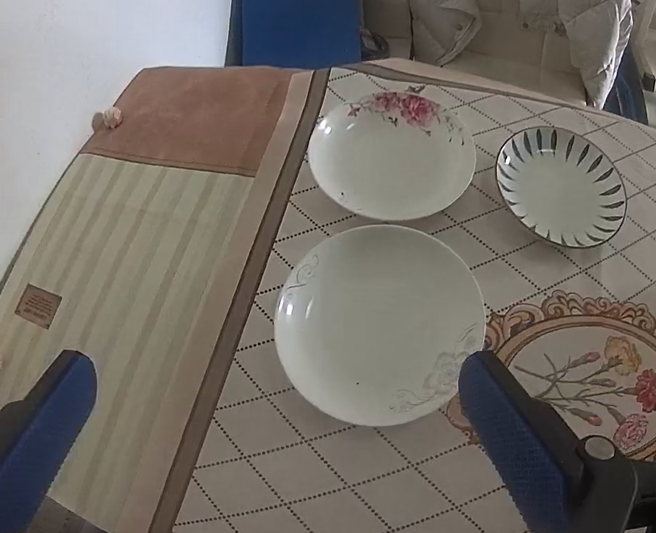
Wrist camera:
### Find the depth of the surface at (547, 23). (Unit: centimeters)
88.1 cm

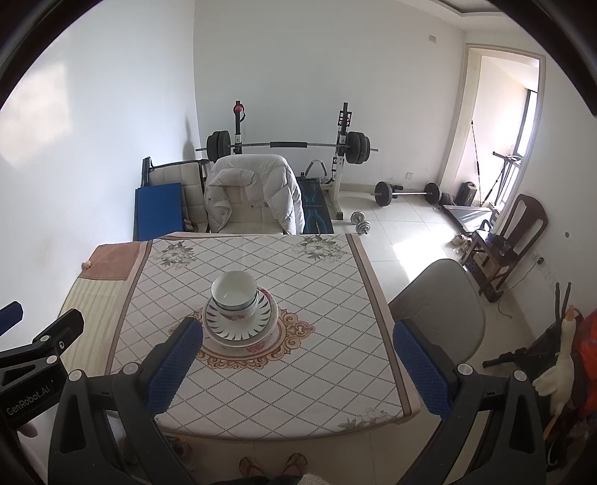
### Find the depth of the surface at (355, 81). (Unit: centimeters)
177.7 cm

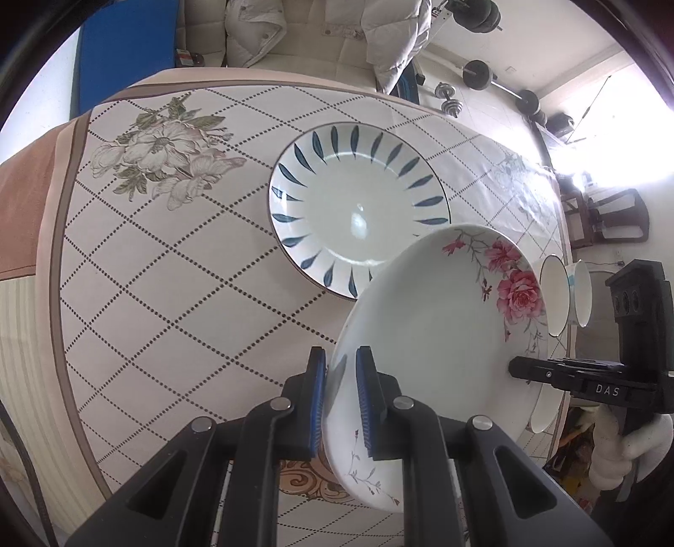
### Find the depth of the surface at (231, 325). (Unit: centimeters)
20.5 cm

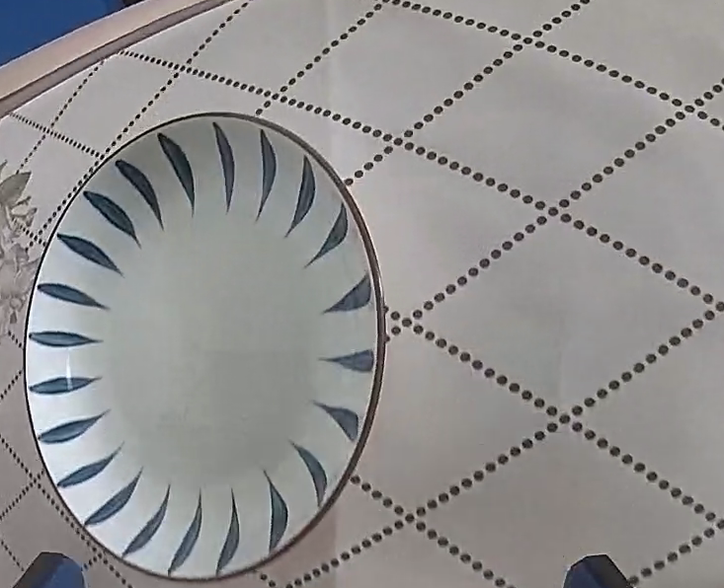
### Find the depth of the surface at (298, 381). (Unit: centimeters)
22.0 cm

